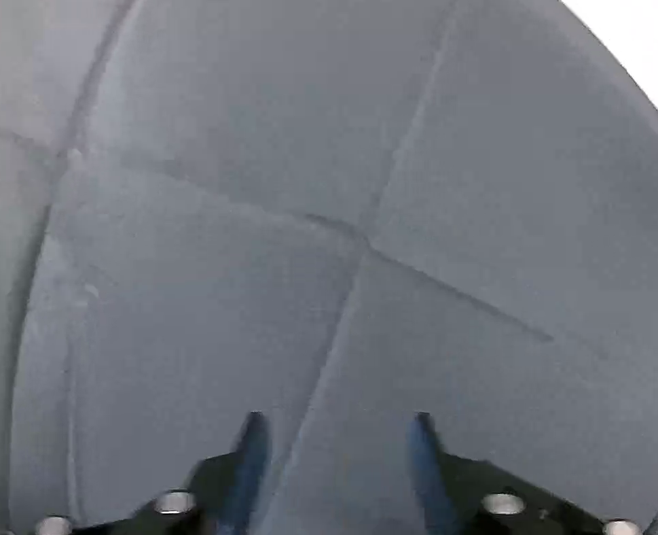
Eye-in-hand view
Query: I want to know how far the blue-grey padded headboard at (268, 216) is from the camera.
A. 46.8 cm B. 13.7 cm C. 86.3 cm D. 25.3 cm
Result: D
Query: whats closer to the camera the surface at (429, 370) or the surface at (202, 426)
A. the surface at (429, 370) B. the surface at (202, 426)
Result: B
Query: The surface at (615, 28) — depth?
A. 21.4 cm B. 49.4 cm C. 14.1 cm D. 32.5 cm
Result: D
